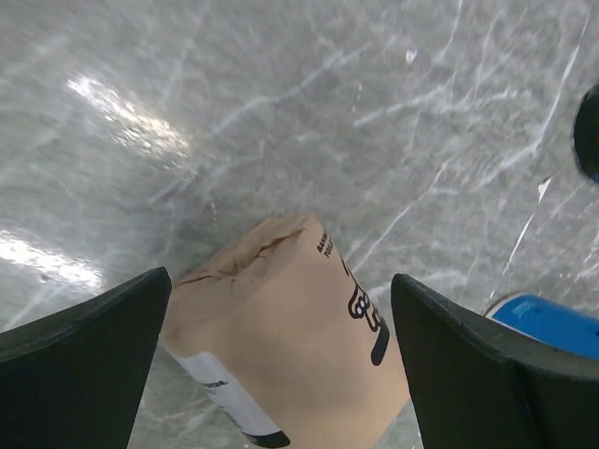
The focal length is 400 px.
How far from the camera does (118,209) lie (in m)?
0.241

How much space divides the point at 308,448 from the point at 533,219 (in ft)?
0.944

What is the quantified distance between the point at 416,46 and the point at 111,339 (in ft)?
0.936

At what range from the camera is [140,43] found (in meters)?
0.234

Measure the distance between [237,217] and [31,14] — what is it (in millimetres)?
160

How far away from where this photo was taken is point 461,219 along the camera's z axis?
1.086 feet

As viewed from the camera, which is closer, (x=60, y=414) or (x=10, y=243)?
(x=60, y=414)

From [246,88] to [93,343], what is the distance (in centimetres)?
20.1

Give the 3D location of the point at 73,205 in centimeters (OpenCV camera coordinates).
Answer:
(-13.4, -1.1, 23.3)

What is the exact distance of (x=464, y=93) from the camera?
1.034 ft

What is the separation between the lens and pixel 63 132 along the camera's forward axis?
0.226 meters

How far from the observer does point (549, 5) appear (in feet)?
1.090

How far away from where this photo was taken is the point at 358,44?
28.0 cm

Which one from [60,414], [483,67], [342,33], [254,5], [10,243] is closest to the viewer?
[60,414]

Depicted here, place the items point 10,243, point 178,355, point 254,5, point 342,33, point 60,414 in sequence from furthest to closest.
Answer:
point 342,33
point 254,5
point 10,243
point 178,355
point 60,414

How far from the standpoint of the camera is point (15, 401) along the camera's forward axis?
69 mm

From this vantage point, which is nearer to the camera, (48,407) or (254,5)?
(48,407)

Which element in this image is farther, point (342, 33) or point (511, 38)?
point (511, 38)

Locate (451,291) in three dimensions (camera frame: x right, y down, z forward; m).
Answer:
(0.128, 0.057, 0.338)

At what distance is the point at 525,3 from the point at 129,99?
0.314 meters

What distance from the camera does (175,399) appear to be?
0.884ft

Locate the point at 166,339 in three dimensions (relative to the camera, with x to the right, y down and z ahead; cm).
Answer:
(-6.2, 5.4, 18.3)

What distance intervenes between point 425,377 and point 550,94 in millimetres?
336
